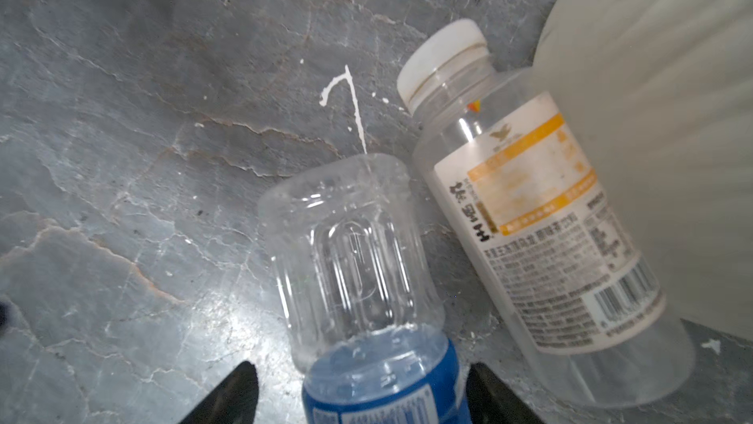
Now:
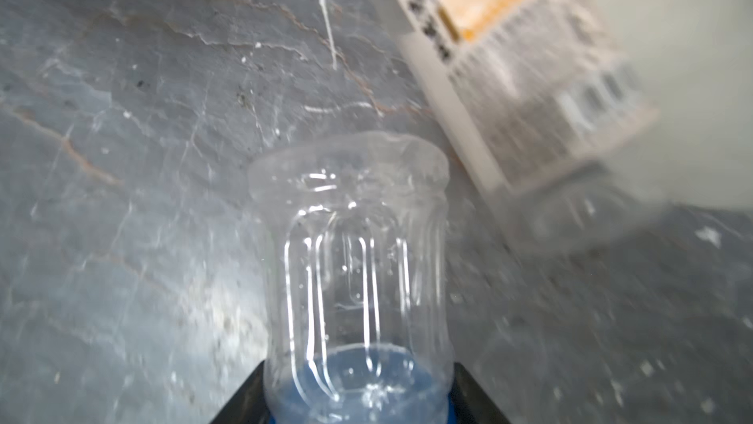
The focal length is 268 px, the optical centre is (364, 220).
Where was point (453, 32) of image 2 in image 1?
[491, 226]
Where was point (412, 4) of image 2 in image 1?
[453, 189]
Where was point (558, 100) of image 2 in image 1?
[583, 300]
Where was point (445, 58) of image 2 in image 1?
[483, 239]
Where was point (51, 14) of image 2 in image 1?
[121, 151]
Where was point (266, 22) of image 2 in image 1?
[311, 155]
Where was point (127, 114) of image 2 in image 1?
[188, 240]
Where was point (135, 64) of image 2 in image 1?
[195, 195]
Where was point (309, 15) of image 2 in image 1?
[350, 147]
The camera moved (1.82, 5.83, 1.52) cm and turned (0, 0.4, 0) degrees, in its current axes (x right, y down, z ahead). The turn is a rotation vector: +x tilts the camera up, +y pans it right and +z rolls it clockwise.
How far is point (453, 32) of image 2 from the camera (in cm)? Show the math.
In image 1: (491, 226)
Lens distortion: small, but non-square pixels can throw off triangulation
Depth ≈ 8.6 cm
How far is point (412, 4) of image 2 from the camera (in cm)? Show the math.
In image 1: (453, 189)
Lens distortion: small, but non-square pixels can throw off triangulation
Depth ≈ 9.0 cm
